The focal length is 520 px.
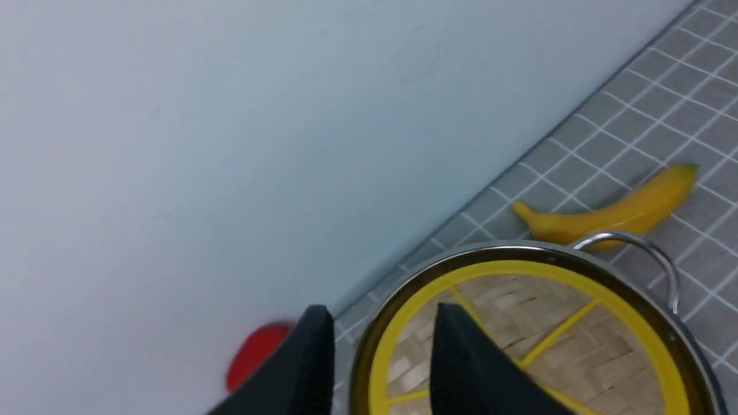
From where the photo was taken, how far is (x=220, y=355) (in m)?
0.471

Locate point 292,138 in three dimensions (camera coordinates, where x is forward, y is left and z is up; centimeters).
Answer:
(37.2, 5.7, 5.4)

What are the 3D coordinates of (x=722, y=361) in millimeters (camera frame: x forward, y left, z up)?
(422, -284, -120)

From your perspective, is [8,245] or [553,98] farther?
[553,98]

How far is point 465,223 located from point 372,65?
23.5 cm

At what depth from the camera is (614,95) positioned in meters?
0.604

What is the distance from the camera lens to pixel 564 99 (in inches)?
23.38

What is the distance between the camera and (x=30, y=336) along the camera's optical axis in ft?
1.099

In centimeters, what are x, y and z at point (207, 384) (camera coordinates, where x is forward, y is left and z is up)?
(48.5, 15.2, -15.8)

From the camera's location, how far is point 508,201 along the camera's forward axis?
558mm

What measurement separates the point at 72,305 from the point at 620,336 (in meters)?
0.378

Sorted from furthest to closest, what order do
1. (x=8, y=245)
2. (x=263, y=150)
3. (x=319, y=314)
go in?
(x=263, y=150), (x=8, y=245), (x=319, y=314)

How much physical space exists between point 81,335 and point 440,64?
1.106 feet

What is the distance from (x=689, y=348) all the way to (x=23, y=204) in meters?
0.436

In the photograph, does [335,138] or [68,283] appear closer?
[68,283]

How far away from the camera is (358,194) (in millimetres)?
464

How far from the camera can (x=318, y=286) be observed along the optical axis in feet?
1.653

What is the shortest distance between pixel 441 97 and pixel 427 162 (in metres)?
0.069

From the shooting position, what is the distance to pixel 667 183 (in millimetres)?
488

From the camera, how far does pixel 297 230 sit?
17.28 inches

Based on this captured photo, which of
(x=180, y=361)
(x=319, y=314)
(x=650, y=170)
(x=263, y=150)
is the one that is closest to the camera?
(x=319, y=314)

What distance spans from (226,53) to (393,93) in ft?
0.492
